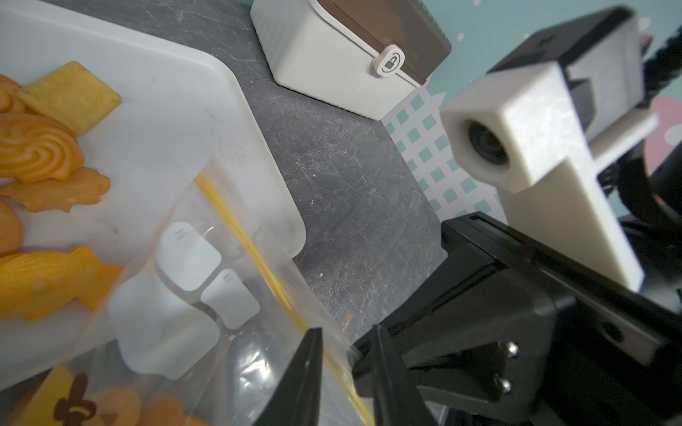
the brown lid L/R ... Right
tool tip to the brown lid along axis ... 38.4 centimetres
